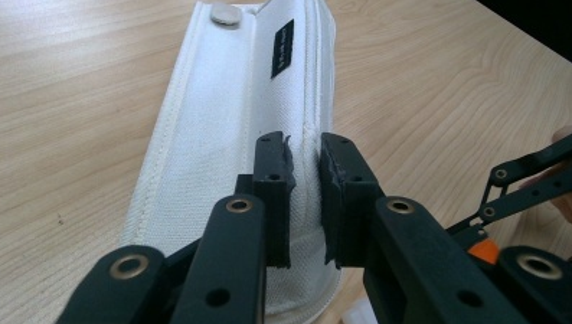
Depth of the white cloth located at (222, 114) from the viewer in inches? Leave out the unit. 8
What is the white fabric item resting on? The white fabric item is resting on a surface with a light wood grain.
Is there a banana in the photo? No, there isn't.
Is it the case that the surface at (244, 136) lies farther from the camera than the surface at (419, 151)? (Y/N) N
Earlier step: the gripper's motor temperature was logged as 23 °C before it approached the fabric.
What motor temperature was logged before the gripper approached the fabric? The logged motor temperature was 23 °C.
does the surface at (402, 167) sit closer to the lens than the surface at (23, 169) does
(Y/N) N
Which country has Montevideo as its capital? Montevideo is the capital of Uruguay.
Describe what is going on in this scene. A black gripper has its two jaws on either side of the edge of a white fabric item that looks like a pouch or case. The item has a dark label and a round button-like piece, and it lies on a wood-grain surface. Part of a hand and another dark mechanical piece can be seen at the right.
